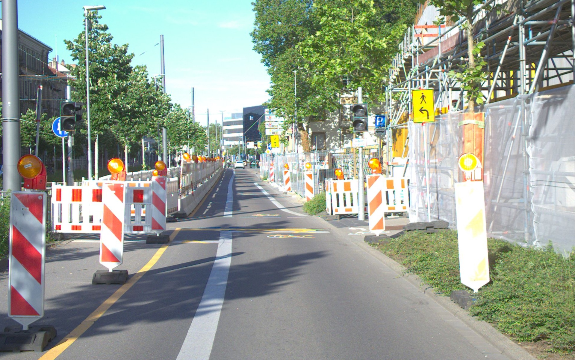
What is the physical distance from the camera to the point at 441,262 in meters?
13.3

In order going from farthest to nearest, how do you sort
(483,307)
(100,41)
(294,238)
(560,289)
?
(100,41) > (294,238) > (483,307) > (560,289)

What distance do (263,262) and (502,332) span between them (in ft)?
23.5

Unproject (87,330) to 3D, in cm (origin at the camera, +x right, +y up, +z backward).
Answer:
(-180, -139, -932)

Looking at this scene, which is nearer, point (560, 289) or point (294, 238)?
point (560, 289)

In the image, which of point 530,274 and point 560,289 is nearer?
point 560,289

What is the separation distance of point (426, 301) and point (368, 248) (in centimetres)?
756

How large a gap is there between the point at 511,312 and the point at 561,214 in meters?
3.57

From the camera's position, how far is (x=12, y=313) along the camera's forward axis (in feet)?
33.8

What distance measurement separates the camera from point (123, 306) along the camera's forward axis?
36.0 feet

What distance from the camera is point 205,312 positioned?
34.2 ft

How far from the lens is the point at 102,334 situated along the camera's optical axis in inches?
364

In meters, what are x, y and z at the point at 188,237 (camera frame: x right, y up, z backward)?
(-1.98, -1.24, -21.04)

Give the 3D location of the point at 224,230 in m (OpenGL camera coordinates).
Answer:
(-1.37, -1.21, -22.96)

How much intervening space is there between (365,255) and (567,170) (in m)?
5.55

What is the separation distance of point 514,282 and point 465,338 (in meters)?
1.55

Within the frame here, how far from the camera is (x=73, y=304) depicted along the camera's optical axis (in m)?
11.0

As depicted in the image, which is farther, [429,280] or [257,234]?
[257,234]

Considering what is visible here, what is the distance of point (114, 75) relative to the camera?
33.7 meters

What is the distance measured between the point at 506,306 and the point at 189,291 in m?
4.30

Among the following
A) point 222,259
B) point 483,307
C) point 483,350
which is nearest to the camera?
point 483,350

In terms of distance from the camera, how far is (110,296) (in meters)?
11.7

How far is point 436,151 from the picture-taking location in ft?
70.5
